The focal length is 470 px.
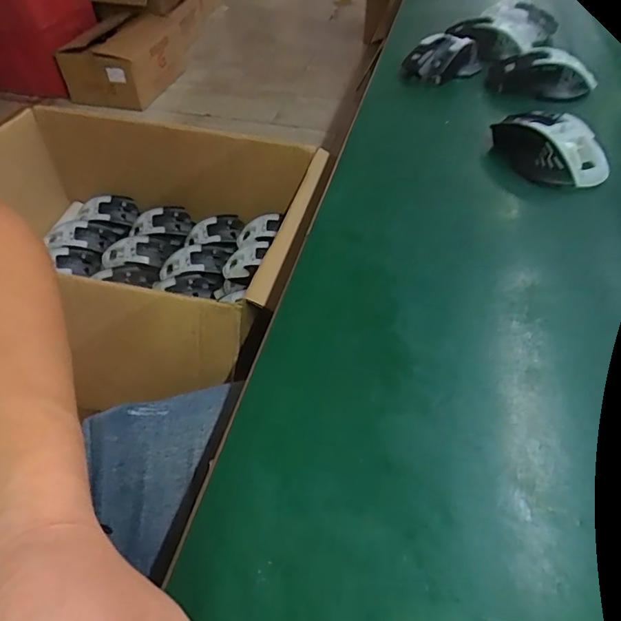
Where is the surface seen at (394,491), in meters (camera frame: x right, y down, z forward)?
(0.044, 0.094, 0.245)

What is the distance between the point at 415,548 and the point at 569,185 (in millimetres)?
330

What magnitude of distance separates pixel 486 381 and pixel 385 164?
8.80 inches

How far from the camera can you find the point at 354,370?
11.98 inches

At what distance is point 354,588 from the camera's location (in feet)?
0.71

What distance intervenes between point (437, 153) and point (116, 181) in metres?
0.66

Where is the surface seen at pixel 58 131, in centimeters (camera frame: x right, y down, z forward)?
(-44.2, -31.3, 82.5)

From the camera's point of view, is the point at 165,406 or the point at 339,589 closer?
the point at 339,589

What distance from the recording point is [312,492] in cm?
24.7

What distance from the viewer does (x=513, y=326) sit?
12.33 inches

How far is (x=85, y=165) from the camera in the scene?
86.6cm

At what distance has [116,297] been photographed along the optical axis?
1.686 ft

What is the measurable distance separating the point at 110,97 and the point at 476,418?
6.878ft

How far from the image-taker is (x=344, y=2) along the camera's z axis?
86.19 inches

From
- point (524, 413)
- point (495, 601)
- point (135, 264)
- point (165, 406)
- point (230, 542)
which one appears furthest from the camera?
point (135, 264)

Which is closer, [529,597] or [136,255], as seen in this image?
[529,597]

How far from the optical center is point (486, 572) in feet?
0.72

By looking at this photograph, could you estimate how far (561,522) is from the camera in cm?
23.1

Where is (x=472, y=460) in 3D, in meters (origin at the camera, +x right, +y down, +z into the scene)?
(0.087, 0.081, 0.254)

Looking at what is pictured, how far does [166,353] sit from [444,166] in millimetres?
354

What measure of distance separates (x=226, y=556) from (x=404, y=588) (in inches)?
3.35

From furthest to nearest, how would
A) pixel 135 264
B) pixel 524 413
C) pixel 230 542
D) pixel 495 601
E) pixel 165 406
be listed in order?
pixel 135 264
pixel 165 406
pixel 524 413
pixel 230 542
pixel 495 601

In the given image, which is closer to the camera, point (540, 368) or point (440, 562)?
point (440, 562)
